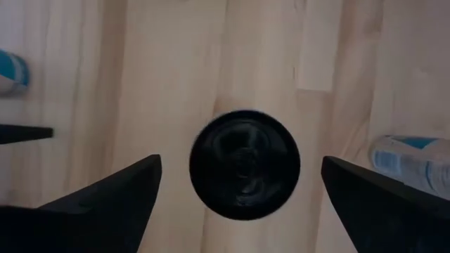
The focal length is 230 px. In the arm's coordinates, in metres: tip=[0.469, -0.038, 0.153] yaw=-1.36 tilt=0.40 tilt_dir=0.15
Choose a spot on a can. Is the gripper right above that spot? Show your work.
Can: pixel (15, 74)
Spot straight below the gripper: (232, 151)
Offset right in the picture ≈ -0.231 m
Offset up in the picture ≈ 0.083 m
Picture right, in the arm's axes = (cos(yaw), sin(yaw)) = (cos(-1.36), sin(-1.36)) = (0.209, -0.978)
Picture up, in the arm's axes = (-sin(yaw), cos(yaw)) = (0.978, 0.209)
Move = offset right · picture right + offset up · picture up = -0.231 · (0.209, -0.978) + 0.083 · (0.978, 0.209) = (0.033, 0.243) m
Target = tip + move = (0.469, -0.038) + (0.033, 0.243) = (0.502, 0.205) m
Distance to move = √(0.033² + 0.243²) = 0.245 m
Lined up (within 0.02 m)? 0.245 ≥ 0.02, so no
